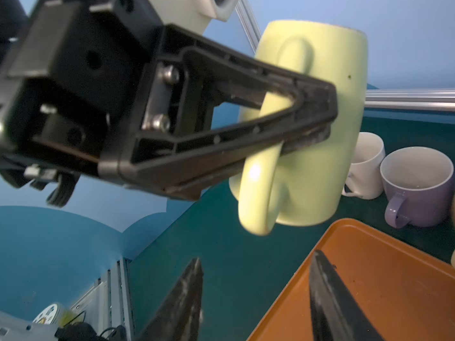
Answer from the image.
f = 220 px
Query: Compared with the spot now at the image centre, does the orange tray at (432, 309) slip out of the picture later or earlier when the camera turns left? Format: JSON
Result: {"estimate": "earlier"}
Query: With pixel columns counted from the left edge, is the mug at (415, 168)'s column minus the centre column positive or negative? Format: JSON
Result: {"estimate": "positive"}
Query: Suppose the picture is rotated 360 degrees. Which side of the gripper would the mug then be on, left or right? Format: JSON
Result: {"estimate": "right"}
